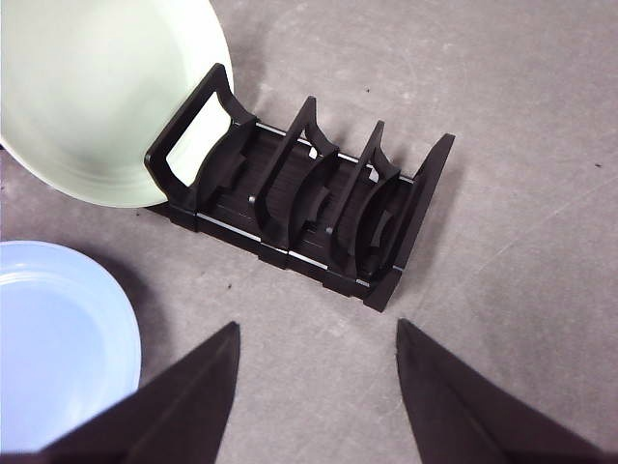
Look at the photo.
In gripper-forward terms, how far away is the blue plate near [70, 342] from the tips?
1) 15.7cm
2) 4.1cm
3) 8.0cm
1) 15.7cm

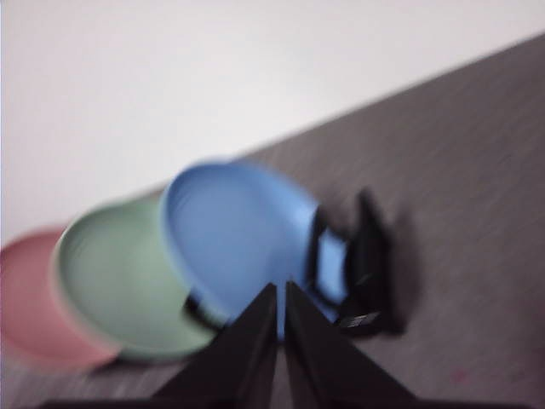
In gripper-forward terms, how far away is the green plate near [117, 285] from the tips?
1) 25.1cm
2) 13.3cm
1) 25.1cm

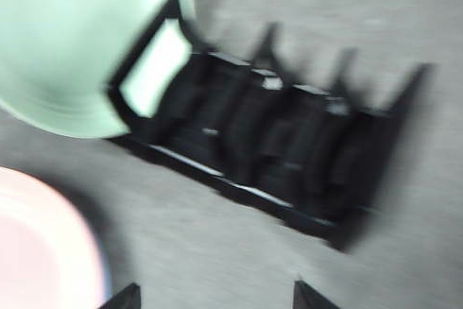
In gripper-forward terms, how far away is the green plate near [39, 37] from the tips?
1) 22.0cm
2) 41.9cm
1) 22.0cm

